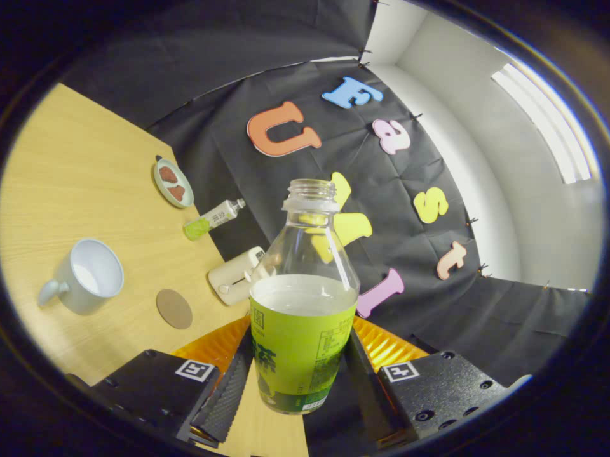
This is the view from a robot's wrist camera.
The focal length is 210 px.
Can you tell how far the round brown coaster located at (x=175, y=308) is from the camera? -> 33.6 centimeters
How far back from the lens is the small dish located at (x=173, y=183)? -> 55.0 centimeters
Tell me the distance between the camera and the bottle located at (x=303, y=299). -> 8.6 centimeters
